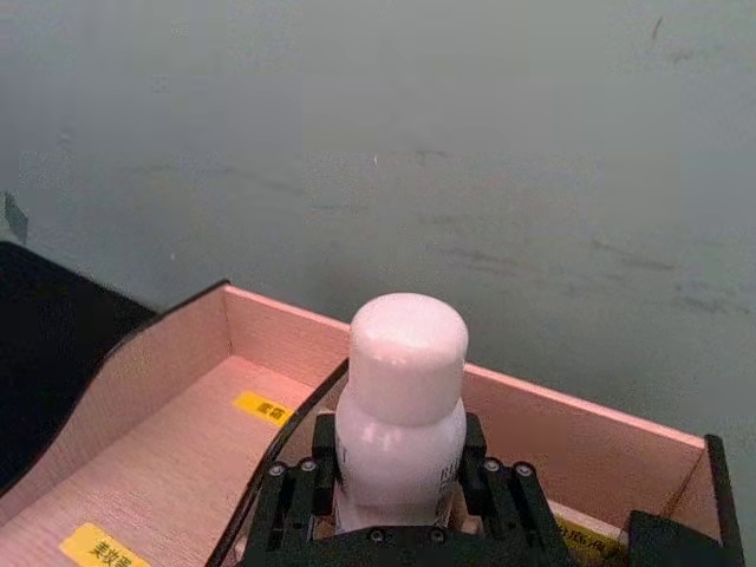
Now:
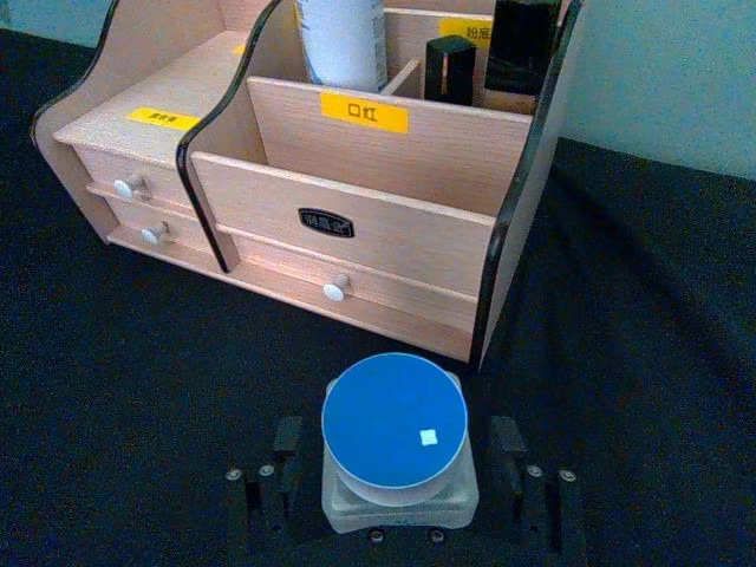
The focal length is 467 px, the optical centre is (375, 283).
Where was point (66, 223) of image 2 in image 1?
out of view
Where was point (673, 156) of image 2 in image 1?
out of view
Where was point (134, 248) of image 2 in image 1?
out of view
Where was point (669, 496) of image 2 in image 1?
out of view
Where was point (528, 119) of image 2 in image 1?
out of view
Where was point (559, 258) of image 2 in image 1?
out of view
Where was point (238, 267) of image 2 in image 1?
out of view
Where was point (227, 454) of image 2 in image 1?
out of view
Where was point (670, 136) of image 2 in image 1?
out of view
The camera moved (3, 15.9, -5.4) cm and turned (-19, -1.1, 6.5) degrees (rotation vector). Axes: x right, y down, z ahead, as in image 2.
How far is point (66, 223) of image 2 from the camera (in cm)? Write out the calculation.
Same point in image 1: out of view, so can't triangulate
Estimated depth ≈ 35.4 cm
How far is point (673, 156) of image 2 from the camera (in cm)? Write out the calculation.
Same point in image 1: out of view, so can't triangulate
Estimated depth ≈ 36.1 cm
